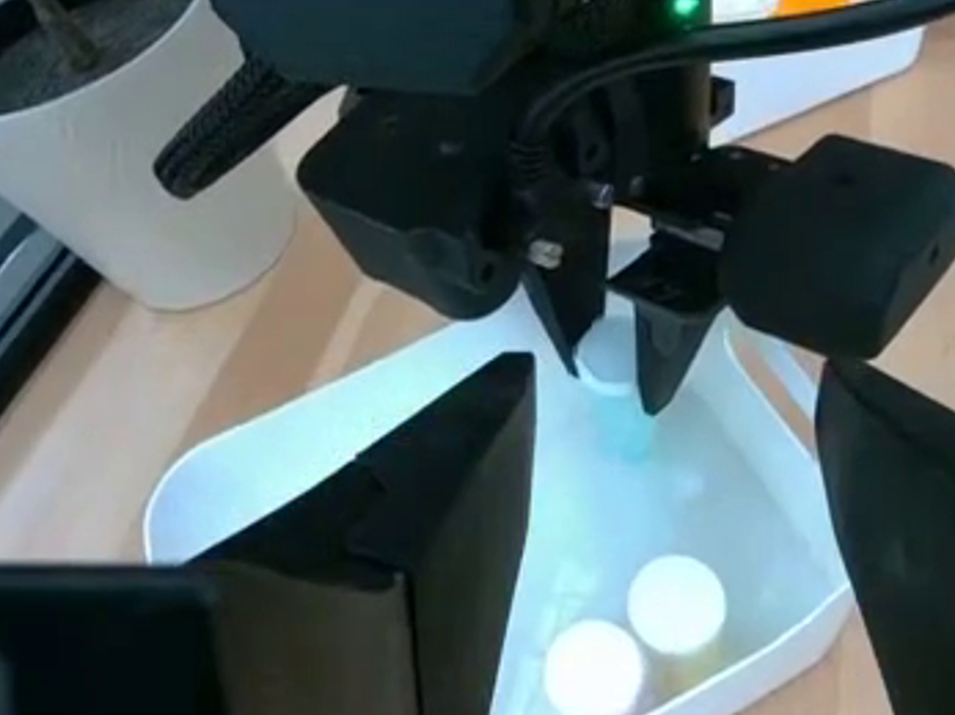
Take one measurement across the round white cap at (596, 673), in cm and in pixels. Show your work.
Physical span: about 2.6 cm
Edges: (546, 673), (642, 673)
Apparent span = 642 - 546 = 96 px
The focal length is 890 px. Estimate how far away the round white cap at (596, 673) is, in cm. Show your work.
Depth = focal length * physical span / apparent span = 890 * 2.6 / 96 = 24.1 cm
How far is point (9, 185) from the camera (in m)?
0.36
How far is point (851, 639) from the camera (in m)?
0.29
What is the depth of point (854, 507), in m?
0.09
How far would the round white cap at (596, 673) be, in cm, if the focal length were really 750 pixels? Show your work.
Depth = focal length * physical span / apparent span = 750 * 2.6 / 96 = 20.3 cm
